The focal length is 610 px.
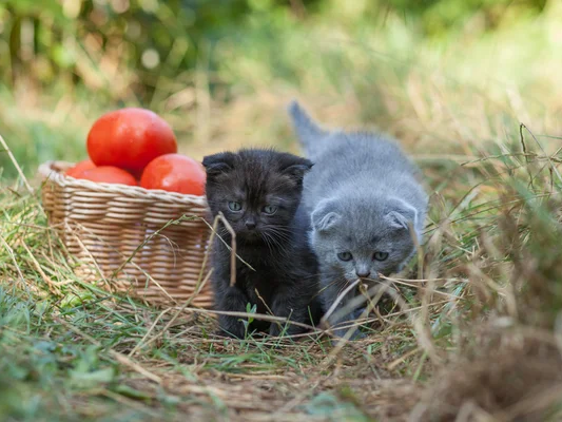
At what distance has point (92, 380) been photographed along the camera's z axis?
1747mm

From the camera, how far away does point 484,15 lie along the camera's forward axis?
9.25m

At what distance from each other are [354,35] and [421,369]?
6102mm

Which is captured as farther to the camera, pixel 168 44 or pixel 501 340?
pixel 168 44

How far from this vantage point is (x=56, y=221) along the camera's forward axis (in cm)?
315

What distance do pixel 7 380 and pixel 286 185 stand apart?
147cm

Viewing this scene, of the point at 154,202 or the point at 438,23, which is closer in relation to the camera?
the point at 154,202

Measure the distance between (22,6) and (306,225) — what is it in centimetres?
414

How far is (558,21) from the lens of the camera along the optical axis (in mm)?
8022

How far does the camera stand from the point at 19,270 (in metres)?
2.78

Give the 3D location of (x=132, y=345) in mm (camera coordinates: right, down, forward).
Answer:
(-560, 507, 2294)

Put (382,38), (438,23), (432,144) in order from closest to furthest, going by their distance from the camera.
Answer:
(432,144)
(382,38)
(438,23)

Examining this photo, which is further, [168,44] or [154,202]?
[168,44]

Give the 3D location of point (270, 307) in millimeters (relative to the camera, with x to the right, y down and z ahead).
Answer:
(-49, 453, 2860)

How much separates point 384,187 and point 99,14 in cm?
490

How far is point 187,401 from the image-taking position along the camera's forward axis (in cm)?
176

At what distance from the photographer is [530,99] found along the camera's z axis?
5.32 meters

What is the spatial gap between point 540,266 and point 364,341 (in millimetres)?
974

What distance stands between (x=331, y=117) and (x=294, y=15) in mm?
4208

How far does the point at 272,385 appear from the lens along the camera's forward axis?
203cm

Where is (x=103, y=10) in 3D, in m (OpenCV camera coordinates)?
(-1.92, -2.18, 6.61)

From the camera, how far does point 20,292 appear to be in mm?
2673

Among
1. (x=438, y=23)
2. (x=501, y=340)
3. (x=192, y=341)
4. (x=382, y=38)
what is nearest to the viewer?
(x=501, y=340)
